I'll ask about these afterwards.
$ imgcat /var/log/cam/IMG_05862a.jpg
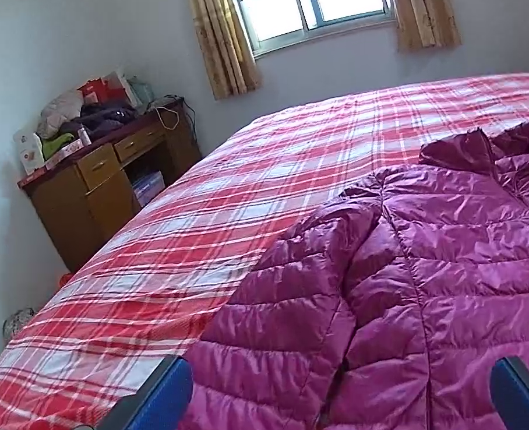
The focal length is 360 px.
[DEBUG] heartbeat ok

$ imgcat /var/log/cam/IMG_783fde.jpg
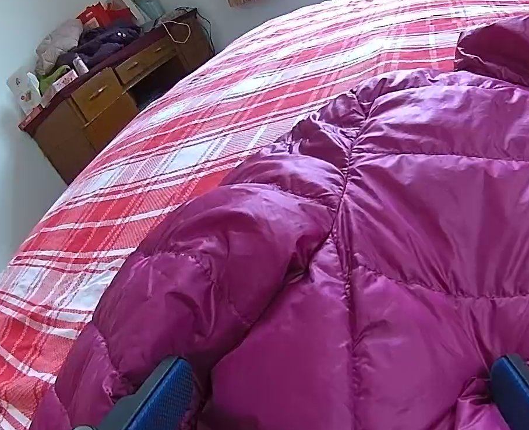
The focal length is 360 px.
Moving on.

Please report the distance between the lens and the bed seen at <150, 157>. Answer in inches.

around 16.7 inches

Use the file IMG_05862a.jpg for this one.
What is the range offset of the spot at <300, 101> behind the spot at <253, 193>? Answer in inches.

around 63.2 inches

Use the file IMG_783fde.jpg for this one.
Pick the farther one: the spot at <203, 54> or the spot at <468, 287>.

the spot at <203, 54>

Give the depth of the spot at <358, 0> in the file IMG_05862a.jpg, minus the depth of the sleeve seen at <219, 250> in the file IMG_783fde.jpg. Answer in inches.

71.1 inches

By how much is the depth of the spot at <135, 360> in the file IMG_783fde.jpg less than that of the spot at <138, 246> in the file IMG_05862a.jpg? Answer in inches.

20.1 inches

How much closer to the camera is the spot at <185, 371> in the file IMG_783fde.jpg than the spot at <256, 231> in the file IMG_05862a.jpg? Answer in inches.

16.4 inches

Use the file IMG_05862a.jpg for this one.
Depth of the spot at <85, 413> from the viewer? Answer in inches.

around 10.8 inches

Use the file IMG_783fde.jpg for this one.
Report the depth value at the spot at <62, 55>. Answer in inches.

around 62.2 inches

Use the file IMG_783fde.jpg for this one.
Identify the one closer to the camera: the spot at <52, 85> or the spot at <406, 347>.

the spot at <406, 347>

